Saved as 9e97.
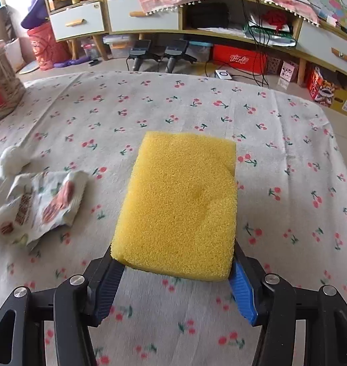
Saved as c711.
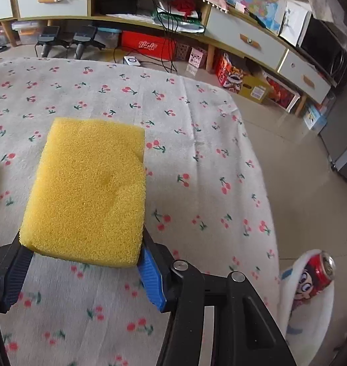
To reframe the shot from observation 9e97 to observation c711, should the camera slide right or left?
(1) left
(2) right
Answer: 2
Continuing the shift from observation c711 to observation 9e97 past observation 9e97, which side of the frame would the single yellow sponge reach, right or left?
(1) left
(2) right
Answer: 2
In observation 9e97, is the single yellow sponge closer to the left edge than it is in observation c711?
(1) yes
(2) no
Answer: 2
